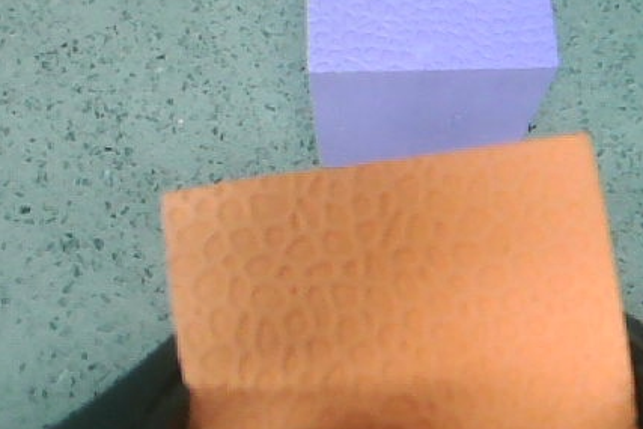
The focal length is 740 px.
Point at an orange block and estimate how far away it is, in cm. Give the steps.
Location: (404, 359)
Endpoints: (188, 384), (628, 359)
Apparent span = √((628 − 188)² + (384 − 359)²) = 441 px
Physical span ≈ 5.7 cm
Depth = focal length × physical span / apparent span = 740 × 5.7 / 441 = 9.6 cm
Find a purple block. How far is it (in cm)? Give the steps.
Location: (431, 35)
Endpoints: (308, 18), (550, 7)
Apparent span = √((550 − 308)² + (18 − 7)²) = 242 px
Physical span ≈ 5.9 cm
Depth = focal length × physical span / apparent span = 740 × 5.9 / 242 = 18.0 cm
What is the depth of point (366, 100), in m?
0.186
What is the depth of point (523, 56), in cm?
17.6
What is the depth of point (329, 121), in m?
0.196
